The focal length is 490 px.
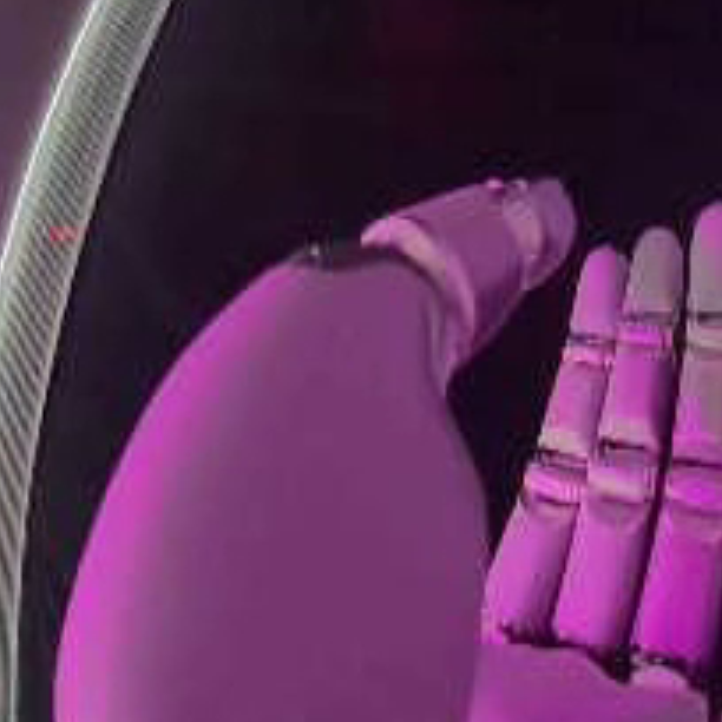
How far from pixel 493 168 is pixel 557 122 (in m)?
0.11

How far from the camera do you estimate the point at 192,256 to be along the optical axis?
0.98 metres

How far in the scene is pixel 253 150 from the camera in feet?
3.12

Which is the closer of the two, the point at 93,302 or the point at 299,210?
the point at 299,210

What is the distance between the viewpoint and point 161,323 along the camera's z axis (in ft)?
3.28

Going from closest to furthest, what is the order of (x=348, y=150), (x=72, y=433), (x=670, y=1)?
(x=670, y=1) < (x=348, y=150) < (x=72, y=433)

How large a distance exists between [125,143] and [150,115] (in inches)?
4.38

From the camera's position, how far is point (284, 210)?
0.87 m

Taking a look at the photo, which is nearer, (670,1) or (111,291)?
(670,1)

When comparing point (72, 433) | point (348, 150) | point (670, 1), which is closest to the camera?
point (670, 1)

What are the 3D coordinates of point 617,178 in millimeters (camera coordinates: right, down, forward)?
(345, -204, 573)

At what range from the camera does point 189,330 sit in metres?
0.94

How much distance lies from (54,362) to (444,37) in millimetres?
1215

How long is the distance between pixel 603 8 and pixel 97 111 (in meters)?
1.36

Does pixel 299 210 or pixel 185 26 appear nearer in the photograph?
pixel 299 210

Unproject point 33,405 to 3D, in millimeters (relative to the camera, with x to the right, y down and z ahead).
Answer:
(-934, 97, 1207)

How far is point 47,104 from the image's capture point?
3.917ft

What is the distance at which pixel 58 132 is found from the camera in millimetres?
1217

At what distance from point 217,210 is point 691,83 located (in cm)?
88.6

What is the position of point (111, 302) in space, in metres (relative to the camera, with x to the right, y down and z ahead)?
(-0.626, -0.114, 1.125)

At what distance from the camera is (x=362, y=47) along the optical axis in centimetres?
85.4

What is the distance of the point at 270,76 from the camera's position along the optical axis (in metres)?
0.98

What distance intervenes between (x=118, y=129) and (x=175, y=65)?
0.25 m
